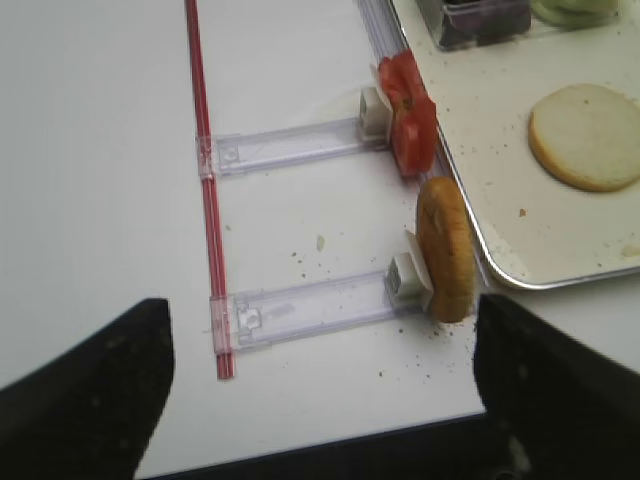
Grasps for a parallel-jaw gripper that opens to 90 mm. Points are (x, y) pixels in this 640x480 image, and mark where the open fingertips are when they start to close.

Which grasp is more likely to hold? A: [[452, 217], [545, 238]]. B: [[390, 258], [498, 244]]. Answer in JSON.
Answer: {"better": "B", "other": "finger_hits_object"}

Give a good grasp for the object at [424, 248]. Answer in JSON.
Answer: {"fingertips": [[383, 251], [489, 252]]}

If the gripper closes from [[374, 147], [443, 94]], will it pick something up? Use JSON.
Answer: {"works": true}

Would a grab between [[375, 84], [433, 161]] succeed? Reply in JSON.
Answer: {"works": false, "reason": "finger_hits_object"}

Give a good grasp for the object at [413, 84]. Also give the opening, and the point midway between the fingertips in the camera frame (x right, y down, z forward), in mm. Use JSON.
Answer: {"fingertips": [[349, 129], [441, 100]], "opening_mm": 74, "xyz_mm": [56, -76, 367]}

